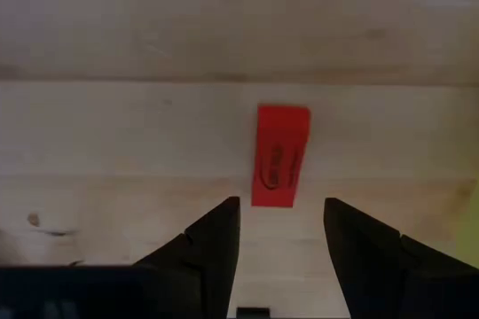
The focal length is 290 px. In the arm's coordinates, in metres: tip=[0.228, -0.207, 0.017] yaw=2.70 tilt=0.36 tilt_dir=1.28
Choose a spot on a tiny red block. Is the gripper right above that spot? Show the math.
Tiny red block: at (280, 155)
Spot straight below the gripper: (279, 175)
Gap right in the picture ≈ 0.001 m
Gap up in the picture ≈ 0.010 m
Picture right, in the arm's axes = (cos(yaw), sin(yaw)) = (cos(2.70), sin(2.70)) = (-0.904, 0.427)
Picture up, in the arm's axes = (-sin(yaw), cos(yaw)) = (-0.427, -0.904)
Move = gap right × picture right + gap up × picture up = 0.001 × (-0.904, 0.427) + 0.010 × (-0.427, -0.904) = (-0.005, -0.009) m
New position = tip + move = (0.228, -0.207) + (-0.005, -0.009) = (0.223, -0.216) m
Length of the move = √((-0.005)² + (-0.009)²) = 0.010 m
Lined up (within 0.02 m)? 0.010 < 0.02, so yes
